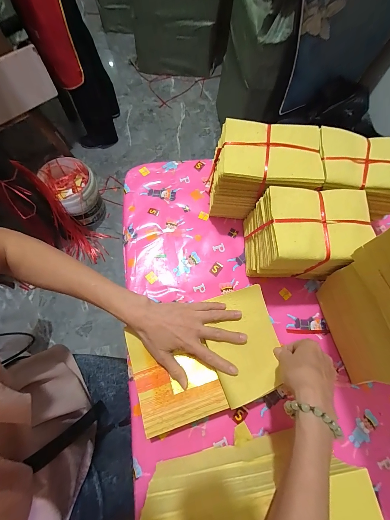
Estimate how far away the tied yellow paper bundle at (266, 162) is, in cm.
44.7
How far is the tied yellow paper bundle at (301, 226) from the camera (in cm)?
41.4
